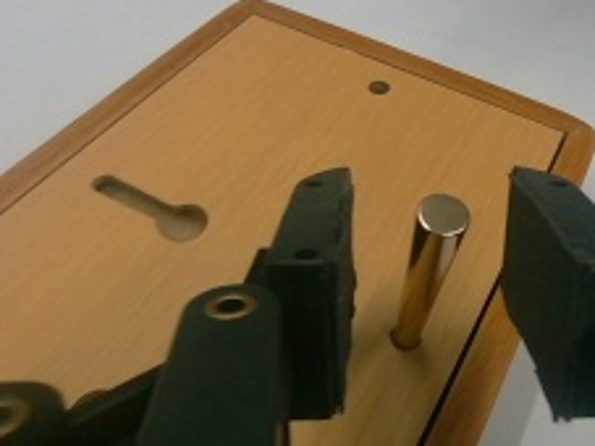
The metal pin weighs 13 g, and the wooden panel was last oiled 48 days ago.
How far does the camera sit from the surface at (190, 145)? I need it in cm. 15.2 cm
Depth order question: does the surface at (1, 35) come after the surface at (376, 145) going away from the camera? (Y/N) Y
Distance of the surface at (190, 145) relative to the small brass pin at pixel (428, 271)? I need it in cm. 8.6 cm
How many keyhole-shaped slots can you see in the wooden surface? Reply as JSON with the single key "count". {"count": 1}
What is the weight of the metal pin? 13 g
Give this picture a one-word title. Grasping
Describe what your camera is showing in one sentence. Two dark gripper jaws are positioned on either side of a shiny metal pin standing in a wooden panel, which also has a keyhole-shaped recess and a small round hole.
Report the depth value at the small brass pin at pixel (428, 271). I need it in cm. 8.6 cm
